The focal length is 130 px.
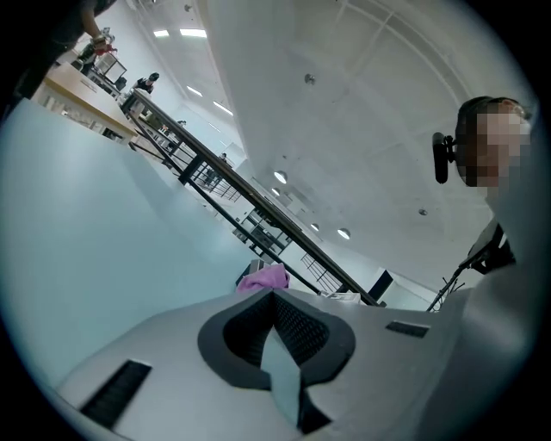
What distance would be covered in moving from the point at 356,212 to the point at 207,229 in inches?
180.75

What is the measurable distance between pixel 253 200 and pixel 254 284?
1.995 ft

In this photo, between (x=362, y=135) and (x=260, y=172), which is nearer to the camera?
(x=362, y=135)

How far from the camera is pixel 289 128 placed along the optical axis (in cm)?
333.7

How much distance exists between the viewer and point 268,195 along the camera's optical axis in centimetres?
762.4

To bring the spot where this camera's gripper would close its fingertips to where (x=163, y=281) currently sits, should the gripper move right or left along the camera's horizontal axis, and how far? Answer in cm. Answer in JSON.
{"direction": "left", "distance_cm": 20.4}

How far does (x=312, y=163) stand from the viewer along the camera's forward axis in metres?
3.88

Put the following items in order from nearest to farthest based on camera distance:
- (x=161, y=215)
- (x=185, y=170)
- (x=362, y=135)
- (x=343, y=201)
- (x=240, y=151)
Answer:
(x=161, y=215)
(x=185, y=170)
(x=362, y=135)
(x=343, y=201)
(x=240, y=151)

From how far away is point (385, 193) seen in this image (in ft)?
8.77

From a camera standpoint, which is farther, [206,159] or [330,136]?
[330,136]

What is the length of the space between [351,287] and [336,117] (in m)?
3.19

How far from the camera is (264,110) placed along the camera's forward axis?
2584 mm

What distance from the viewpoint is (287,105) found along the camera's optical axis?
2.65m

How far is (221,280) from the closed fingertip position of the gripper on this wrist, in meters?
0.28

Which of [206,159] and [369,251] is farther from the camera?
[369,251]

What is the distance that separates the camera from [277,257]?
0.86 m

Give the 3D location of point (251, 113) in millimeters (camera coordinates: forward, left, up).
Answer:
(2530, 558, 2544)

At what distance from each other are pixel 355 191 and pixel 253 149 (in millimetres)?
3714

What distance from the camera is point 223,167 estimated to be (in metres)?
0.76

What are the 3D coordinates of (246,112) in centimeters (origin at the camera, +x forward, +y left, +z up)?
(244.1, 66.2, 249.5)

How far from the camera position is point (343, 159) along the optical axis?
3.00m

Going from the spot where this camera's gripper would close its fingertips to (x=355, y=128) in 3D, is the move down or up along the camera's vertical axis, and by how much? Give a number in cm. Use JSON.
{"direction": "up", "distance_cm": 199.6}

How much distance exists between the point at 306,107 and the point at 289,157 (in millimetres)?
1964

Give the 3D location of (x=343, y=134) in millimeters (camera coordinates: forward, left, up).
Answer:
(2458, -1576, 1973)

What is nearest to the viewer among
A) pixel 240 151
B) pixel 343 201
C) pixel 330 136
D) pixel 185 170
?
pixel 185 170

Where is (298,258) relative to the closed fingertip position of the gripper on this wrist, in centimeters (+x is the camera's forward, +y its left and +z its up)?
(767.6, -141.2, -233.7)

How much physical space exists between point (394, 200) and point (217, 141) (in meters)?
6.52
